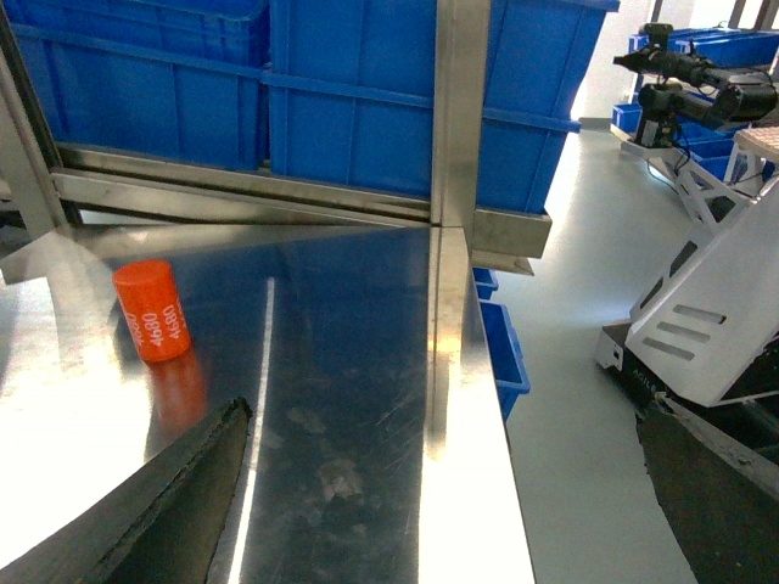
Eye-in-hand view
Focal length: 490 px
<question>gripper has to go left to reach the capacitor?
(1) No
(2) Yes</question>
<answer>2</answer>
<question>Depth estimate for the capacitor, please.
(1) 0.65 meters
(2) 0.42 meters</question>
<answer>2</answer>
